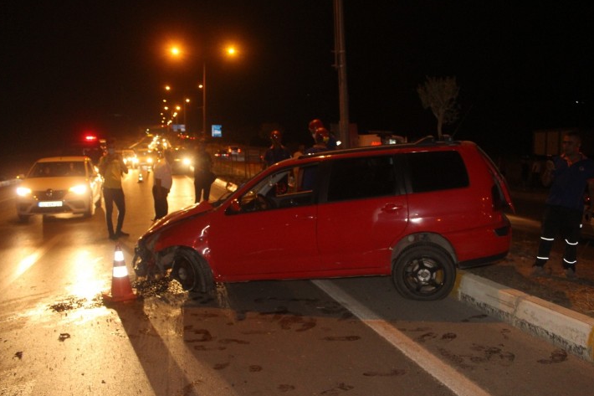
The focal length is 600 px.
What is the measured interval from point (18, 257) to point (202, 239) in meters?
4.73

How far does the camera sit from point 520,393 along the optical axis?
14.4 feet

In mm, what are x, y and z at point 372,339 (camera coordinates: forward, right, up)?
(5665, 719, -1343)

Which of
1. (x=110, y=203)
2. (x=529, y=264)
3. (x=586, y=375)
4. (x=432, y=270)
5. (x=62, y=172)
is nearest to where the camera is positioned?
(x=586, y=375)

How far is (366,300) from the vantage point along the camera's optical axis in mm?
7067

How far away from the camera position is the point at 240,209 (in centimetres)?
724

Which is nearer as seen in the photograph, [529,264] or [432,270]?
[432,270]

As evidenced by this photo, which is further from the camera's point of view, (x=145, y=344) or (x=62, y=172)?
(x=62, y=172)

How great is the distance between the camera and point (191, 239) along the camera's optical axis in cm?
723

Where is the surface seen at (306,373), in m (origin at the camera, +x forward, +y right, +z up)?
(4.88, 0.08, -1.44)

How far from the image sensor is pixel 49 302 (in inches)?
284

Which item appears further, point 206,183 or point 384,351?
point 206,183

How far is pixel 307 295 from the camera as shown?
294 inches

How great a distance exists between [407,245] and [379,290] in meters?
0.98

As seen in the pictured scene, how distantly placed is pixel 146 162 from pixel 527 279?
112ft

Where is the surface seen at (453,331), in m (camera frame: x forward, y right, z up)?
(5.88, 1.54, -1.31)

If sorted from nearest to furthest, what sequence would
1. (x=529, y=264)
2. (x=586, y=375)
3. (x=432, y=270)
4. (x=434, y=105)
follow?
(x=586, y=375)
(x=432, y=270)
(x=529, y=264)
(x=434, y=105)

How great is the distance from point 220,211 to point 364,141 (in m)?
25.3

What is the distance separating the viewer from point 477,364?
16.3ft

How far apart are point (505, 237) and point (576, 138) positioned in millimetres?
1518

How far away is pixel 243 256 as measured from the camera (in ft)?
23.4

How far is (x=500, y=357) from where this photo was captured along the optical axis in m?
5.13

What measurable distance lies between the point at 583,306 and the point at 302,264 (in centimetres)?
302
